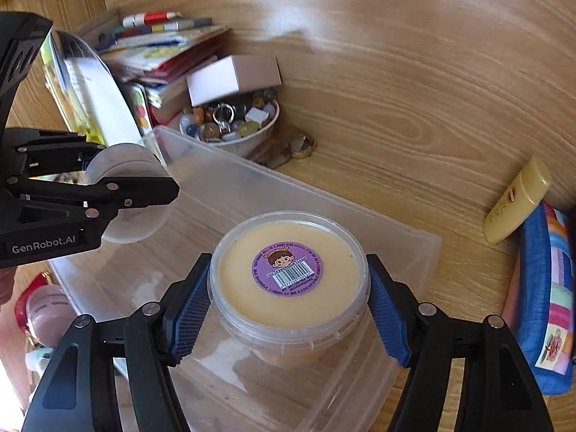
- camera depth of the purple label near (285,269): 10.1cm
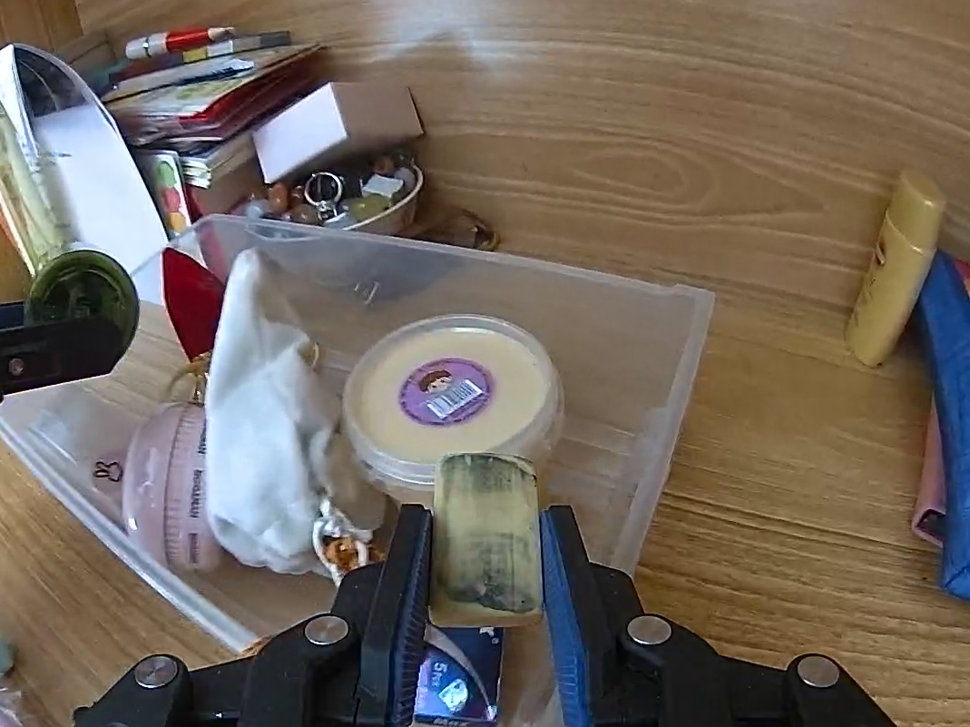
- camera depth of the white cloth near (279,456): 14.6cm
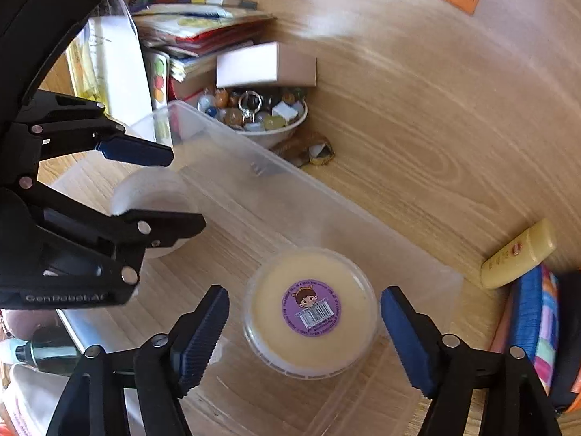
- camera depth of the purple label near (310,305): 11.8cm
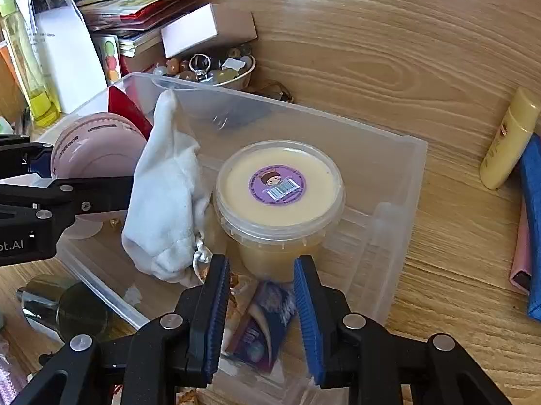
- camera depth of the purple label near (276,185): 15.5cm
